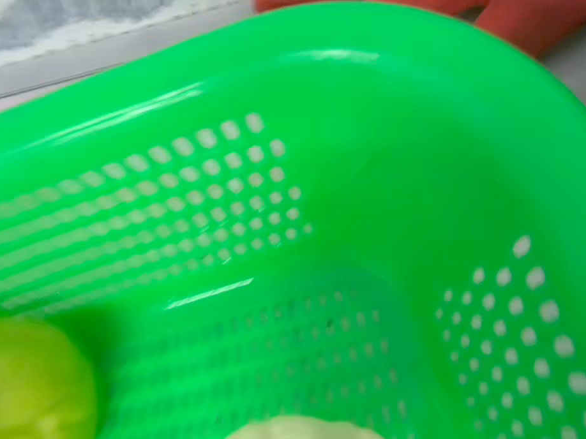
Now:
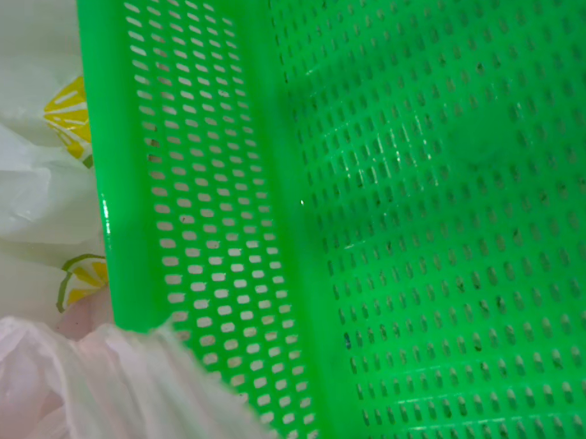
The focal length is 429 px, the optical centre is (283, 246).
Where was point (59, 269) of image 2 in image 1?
out of view
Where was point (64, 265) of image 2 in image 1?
out of view
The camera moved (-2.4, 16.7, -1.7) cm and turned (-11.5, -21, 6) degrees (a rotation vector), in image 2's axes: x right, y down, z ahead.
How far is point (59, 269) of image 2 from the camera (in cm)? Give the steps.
Match in image 1: out of view, so can't triangulate
Depth by eye ≈ 28.2 cm
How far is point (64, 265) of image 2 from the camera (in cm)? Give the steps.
Match in image 1: out of view, so can't triangulate
Depth by eye ≈ 28.2 cm
